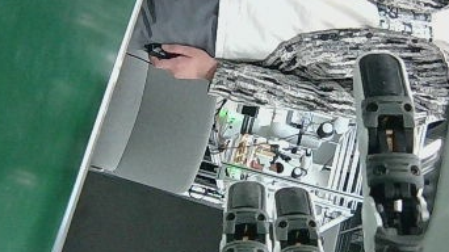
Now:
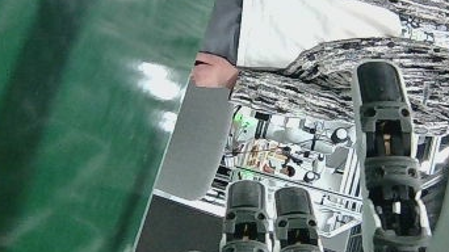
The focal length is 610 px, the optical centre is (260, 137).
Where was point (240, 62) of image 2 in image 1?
[219, 53]
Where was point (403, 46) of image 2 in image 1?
[381, 37]
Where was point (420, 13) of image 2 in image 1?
[398, 3]
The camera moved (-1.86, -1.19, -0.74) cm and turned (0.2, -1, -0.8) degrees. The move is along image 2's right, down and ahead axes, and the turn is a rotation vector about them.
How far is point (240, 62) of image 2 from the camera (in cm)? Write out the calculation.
In image 1: (219, 53)
Lens distortion: small
Without the rotation = (219, 53) rotated by (-0.2, 1, 0.8) degrees = (231, 55)
Disparity in x = 231 − 240 = -9 px, too small to triangulate
Depth ≈ 118.0 cm
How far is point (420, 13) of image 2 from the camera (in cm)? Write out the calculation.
In image 1: (398, 3)
Lens distortion: small
Without the rotation = (398, 3) rotated by (-0.2, 1, 0.8) degrees = (411, 7)
Disparity in x = 411 − 420 = -9 px, too small to triangulate
Depth ≈ 120.9 cm
